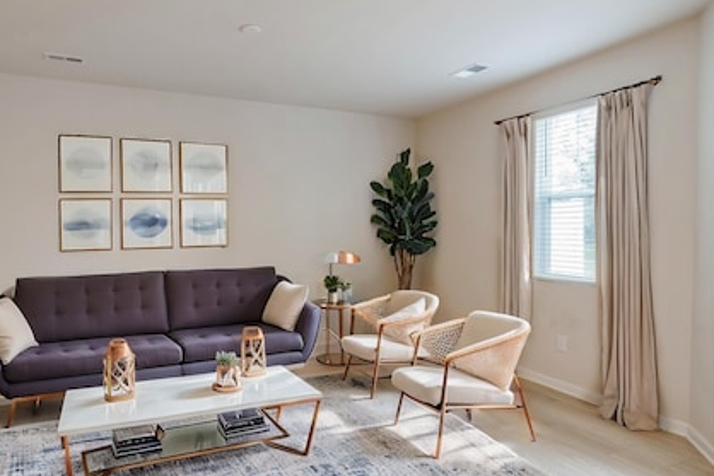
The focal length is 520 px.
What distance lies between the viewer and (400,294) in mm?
4654

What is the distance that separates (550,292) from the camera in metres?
4.47

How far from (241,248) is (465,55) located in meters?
2.70

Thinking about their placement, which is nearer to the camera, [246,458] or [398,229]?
[246,458]

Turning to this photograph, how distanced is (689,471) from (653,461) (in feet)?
0.56

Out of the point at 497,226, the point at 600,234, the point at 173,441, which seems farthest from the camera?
the point at 497,226

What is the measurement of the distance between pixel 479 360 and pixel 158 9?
9.37 ft

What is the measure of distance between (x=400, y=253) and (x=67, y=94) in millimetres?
3642

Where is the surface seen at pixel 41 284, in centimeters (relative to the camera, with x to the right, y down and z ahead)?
(-253, 37, 395)

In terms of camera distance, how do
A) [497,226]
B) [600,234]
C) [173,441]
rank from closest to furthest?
[173,441], [600,234], [497,226]

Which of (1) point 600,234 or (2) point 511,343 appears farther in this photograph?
(1) point 600,234

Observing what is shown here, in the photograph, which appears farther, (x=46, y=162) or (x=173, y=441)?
(x=46, y=162)

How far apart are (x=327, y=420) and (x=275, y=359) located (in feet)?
2.75

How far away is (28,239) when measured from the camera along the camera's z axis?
4093 millimetres

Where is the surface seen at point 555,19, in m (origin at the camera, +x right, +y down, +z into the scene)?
(1.22, -1.35, 3.30)

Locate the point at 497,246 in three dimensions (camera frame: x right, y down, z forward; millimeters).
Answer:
(1302, 78, 4979)

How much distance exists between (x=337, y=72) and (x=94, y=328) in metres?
2.90

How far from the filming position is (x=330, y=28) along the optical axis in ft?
10.9

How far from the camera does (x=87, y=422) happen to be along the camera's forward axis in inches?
92.9

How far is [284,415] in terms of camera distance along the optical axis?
364 cm

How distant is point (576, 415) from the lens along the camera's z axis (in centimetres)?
383

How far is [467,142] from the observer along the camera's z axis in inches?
211

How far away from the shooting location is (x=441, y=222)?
18.8ft
